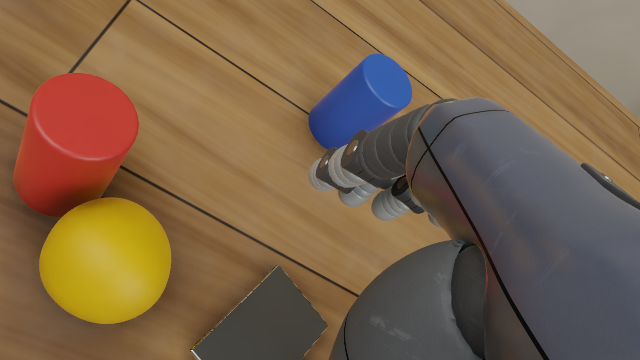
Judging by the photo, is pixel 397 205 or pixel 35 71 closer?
pixel 397 205

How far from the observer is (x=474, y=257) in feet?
0.32

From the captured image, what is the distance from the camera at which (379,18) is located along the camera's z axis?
59.6 cm

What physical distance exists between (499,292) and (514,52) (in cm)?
74.4

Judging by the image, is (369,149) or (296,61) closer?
(369,149)

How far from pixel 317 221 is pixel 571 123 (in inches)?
20.39

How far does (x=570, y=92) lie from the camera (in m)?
0.81

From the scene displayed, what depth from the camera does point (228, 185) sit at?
392 millimetres

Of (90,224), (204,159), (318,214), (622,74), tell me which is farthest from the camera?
(622,74)

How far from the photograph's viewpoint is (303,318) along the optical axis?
37.0 centimetres

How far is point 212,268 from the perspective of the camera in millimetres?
358

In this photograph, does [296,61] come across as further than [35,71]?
Yes

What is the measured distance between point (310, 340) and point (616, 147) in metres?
0.68

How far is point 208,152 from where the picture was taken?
0.39 metres

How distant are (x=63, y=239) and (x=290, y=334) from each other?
16.6cm

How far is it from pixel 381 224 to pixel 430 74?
0.23 meters

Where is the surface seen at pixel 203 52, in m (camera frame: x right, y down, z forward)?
(-0.098, -0.107, 0.431)

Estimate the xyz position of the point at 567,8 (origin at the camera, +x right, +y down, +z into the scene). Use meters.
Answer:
(0.885, -0.613, 1.841)

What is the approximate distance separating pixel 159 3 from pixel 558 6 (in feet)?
5.87

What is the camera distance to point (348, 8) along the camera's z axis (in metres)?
0.57

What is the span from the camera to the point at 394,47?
1.933 feet

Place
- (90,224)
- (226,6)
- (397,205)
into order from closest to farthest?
(397,205)
(90,224)
(226,6)

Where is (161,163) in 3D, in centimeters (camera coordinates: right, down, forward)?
(-11.4, -1.2, 36.9)
